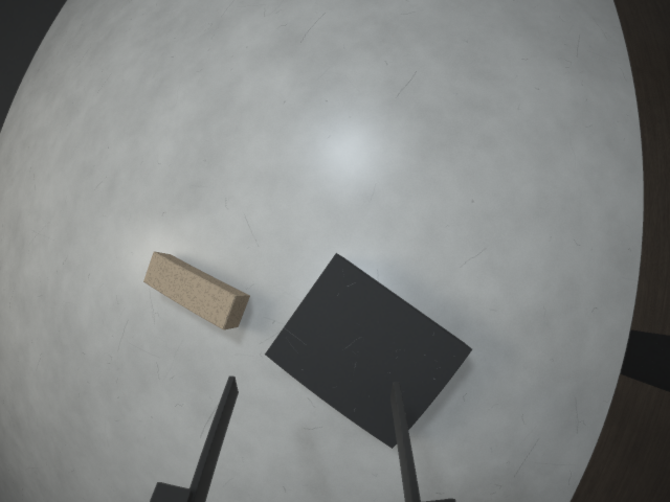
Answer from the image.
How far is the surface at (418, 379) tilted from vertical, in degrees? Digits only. 90
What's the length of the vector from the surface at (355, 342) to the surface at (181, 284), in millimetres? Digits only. 129
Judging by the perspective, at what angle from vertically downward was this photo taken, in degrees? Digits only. 13
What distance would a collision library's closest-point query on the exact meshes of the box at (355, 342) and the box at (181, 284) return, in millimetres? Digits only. 35
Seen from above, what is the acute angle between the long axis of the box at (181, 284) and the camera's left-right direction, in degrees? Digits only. 23
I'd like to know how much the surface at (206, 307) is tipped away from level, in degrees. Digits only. 0
